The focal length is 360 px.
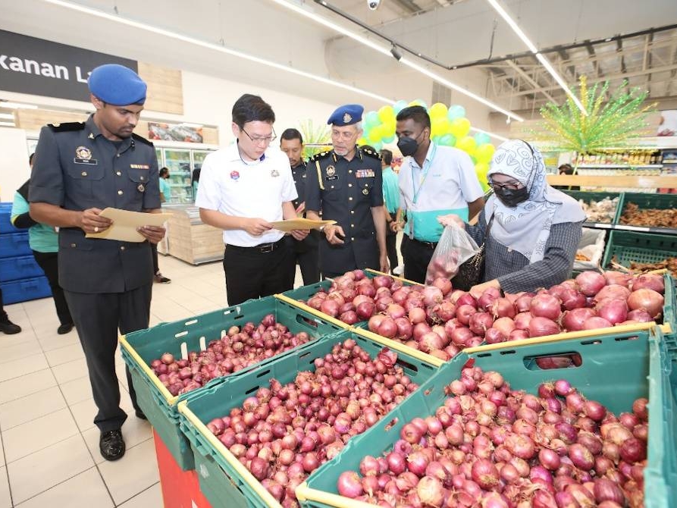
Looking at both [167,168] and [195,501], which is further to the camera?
[167,168]

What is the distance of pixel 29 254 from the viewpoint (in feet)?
14.8

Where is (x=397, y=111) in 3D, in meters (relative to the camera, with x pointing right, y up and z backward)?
(0.92, 2.26, -5.70)

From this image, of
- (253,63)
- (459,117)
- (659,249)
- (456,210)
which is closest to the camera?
(456,210)

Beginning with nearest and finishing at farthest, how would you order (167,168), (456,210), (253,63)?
(456,210) → (167,168) → (253,63)

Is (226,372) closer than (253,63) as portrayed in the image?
Yes

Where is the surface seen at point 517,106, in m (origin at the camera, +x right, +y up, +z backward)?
(10.01, 8.28, -20.52)

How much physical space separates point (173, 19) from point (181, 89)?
1389 millimetres

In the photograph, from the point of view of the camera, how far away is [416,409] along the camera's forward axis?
3.31 ft

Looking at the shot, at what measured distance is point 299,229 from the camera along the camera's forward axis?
2208 millimetres

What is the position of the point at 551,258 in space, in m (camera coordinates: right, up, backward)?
(0.98, -0.02, -1.69)

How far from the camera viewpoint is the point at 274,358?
4.40 feet

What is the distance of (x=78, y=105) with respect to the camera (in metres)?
6.78

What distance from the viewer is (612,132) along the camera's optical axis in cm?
432

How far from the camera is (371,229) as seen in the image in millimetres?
2856

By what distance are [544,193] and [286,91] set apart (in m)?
10.5

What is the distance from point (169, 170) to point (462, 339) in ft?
27.8

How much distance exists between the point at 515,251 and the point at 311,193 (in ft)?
4.95

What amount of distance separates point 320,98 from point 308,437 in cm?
1227

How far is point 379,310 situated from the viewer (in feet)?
5.45

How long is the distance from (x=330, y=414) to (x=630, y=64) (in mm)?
19849

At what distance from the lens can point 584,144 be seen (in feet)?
14.5

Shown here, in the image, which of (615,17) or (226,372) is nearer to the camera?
(226,372)
